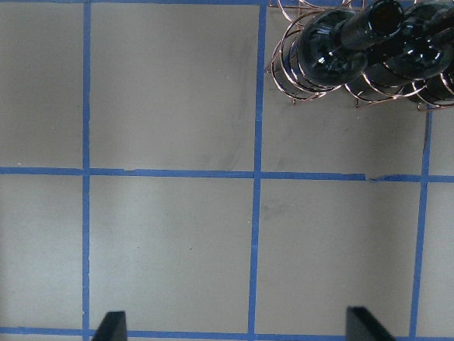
the bottle at 328,57 relative to gripper:
3.9 in right, then 6.2 in up, then 7.2 in forward
